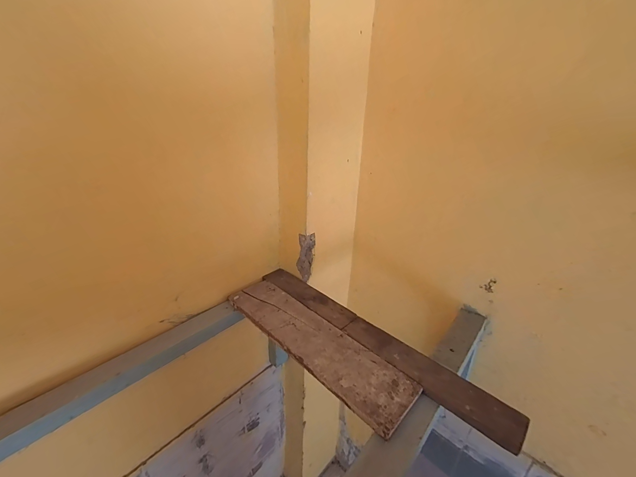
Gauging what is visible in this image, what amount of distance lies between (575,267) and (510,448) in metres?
0.390

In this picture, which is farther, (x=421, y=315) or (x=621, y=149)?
(x=421, y=315)

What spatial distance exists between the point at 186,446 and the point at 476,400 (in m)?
0.763

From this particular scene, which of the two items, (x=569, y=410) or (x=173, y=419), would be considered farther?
(x=173, y=419)

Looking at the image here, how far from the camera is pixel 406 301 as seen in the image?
0.859m

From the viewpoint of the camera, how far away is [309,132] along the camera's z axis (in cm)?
66.6

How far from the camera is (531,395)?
691mm

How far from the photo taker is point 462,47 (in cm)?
56.3

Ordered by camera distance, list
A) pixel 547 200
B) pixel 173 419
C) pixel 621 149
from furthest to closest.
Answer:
pixel 173 419 > pixel 547 200 > pixel 621 149

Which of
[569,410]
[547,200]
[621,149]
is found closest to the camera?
[621,149]

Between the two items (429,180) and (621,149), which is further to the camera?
(429,180)

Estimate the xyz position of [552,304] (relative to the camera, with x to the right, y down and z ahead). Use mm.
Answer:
(524, 148, 615)

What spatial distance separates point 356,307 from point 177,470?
2.261ft

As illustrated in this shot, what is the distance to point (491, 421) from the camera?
1.470ft

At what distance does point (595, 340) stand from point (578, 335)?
27 millimetres

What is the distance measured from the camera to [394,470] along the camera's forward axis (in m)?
0.398

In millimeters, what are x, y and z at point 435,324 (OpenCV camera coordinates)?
(345, 252, 806)

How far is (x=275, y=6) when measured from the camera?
0.621 metres

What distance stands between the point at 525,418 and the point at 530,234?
0.368 m

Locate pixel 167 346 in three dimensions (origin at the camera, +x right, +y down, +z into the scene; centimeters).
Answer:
(-33.3, 23.9, 60.7)

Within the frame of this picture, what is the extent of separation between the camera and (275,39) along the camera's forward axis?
64.0 cm

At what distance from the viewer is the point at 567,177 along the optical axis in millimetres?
550

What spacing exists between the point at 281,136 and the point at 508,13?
506 millimetres
